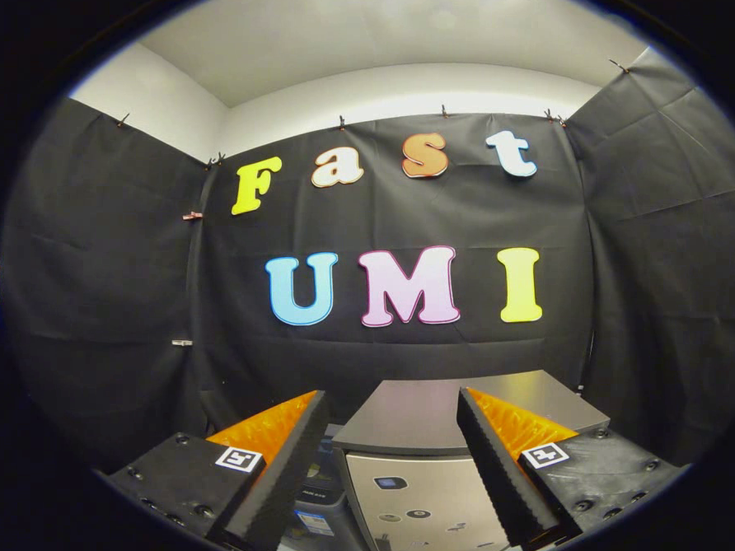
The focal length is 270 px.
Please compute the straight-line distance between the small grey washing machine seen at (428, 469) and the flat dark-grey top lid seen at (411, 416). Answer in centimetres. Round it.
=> About 12 cm.
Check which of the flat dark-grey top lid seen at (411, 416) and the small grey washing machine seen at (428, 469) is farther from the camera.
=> Looks like the flat dark-grey top lid.
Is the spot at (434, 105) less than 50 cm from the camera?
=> no
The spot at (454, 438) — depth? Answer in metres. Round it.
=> Its depth is about 0.29 m.
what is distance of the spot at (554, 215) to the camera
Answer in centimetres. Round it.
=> Around 83 cm.
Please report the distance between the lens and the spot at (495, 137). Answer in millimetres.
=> Maybe 954 mm.
